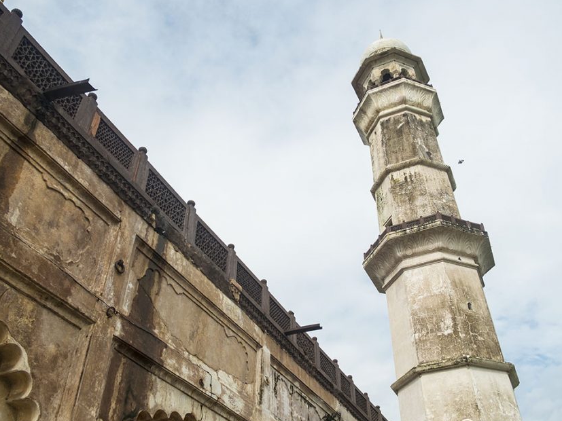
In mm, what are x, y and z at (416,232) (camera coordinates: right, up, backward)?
(3493, -570, -13499)

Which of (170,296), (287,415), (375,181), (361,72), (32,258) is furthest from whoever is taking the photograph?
(361,72)

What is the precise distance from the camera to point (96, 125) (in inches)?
263

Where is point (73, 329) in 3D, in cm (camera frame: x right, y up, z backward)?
(-211, -121, -539)

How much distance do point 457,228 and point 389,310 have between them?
282 centimetres

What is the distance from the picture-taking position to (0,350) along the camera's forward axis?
4.61m

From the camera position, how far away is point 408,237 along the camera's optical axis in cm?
1360

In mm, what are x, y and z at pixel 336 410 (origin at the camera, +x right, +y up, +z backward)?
(1193, -4330, -11325)

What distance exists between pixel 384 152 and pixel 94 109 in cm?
1111

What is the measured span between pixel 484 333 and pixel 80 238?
32.3 ft

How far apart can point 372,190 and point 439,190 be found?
2.38 metres

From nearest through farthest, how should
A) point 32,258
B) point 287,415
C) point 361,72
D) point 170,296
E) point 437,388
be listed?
point 32,258 → point 170,296 → point 287,415 → point 437,388 → point 361,72

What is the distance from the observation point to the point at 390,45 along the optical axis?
64.1ft

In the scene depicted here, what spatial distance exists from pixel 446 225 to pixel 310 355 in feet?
16.6

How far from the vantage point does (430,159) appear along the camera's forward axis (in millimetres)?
15532

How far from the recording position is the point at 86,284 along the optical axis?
5691mm

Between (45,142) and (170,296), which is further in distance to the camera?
(170,296)

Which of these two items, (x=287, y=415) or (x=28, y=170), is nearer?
(x=28, y=170)

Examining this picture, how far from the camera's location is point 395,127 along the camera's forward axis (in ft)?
54.8

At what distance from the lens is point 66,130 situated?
5.94m

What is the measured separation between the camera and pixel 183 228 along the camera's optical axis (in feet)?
25.6

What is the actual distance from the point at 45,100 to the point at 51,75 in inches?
21.7
